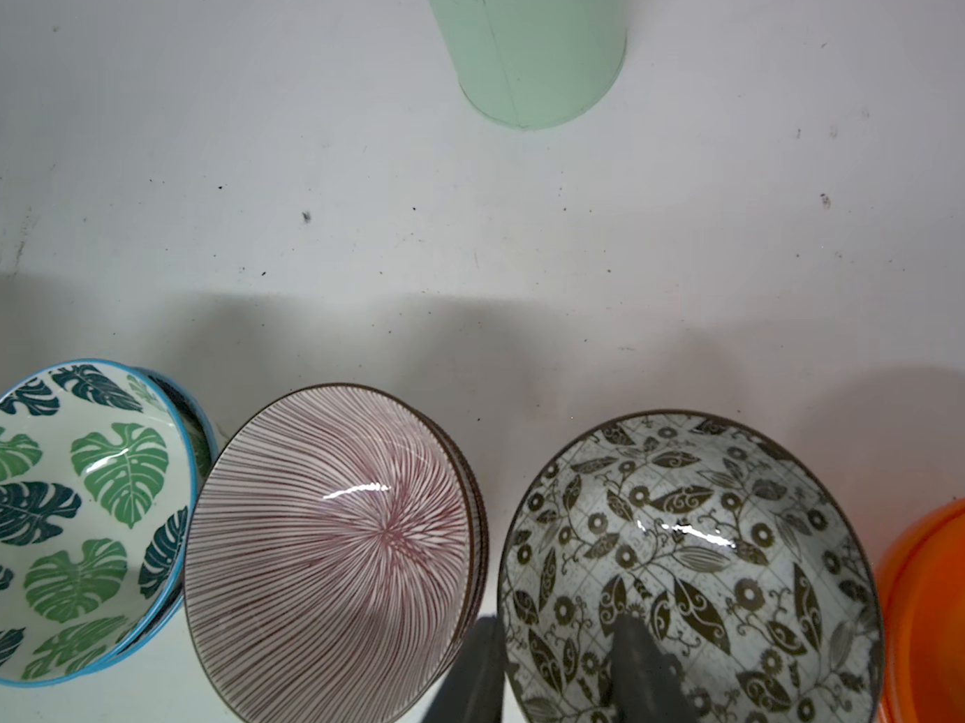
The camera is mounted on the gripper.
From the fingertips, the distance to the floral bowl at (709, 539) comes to 0.117m.
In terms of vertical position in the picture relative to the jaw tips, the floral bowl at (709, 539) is further up.
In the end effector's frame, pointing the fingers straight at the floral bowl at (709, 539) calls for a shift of 0.065m to the right and 0.053m down.
